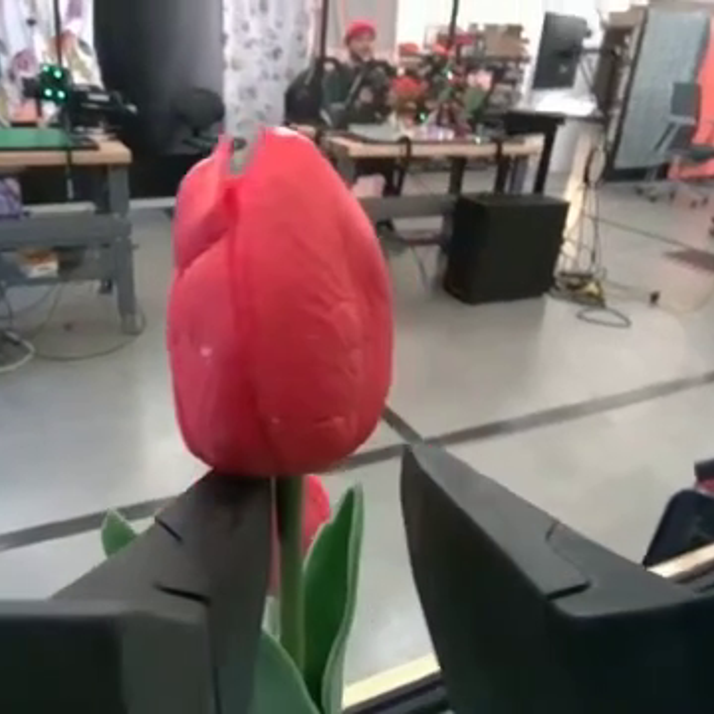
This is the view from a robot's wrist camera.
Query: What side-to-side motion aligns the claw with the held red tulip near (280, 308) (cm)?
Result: Just about 1.1 centimeters left.
